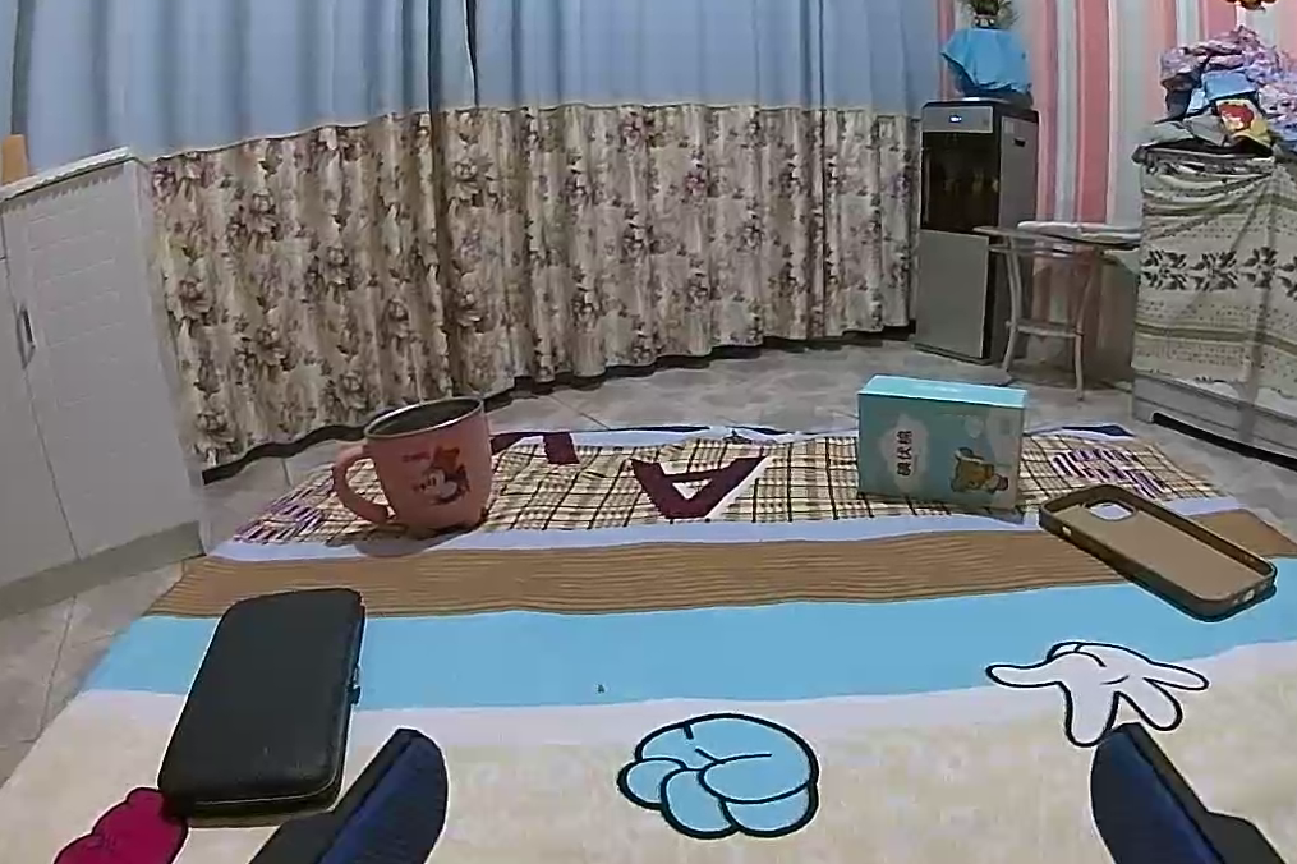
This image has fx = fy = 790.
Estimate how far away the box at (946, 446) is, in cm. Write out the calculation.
Actual span ≈ 10.8 cm
Endpoints: (857, 438), (1021, 453)
Apparent span = √((1021 − 857)² + (453 − 438)²) = 165 px
Distance = focal length × actual span ÷ apparent span = 790 × 10.8 ÷ 165 = 51.7 cm
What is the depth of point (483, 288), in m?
2.300
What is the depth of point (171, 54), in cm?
145.7
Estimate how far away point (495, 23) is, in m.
2.009
